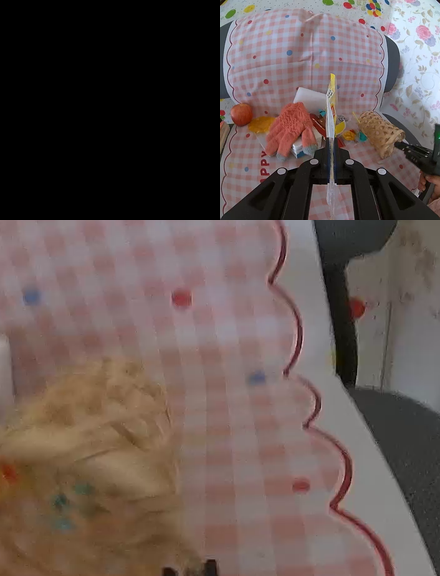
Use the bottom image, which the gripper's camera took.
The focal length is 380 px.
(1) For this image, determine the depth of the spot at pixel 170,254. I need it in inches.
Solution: Relative to the camera, the spot at pixel 170,254 sits at a depth of 10.6 in.
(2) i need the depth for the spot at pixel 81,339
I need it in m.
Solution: The spot at pixel 81,339 is at a depth of 0.294 m.
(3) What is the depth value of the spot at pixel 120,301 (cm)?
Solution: Relative to the camera, the spot at pixel 120,301 sits at a depth of 28.3 cm.
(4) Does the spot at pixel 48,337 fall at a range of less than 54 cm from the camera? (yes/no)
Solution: yes
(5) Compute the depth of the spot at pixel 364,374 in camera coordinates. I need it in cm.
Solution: The distance from the camera to the spot at pixel 364,374 is 65.1 cm.
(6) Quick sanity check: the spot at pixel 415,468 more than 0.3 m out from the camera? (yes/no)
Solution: no
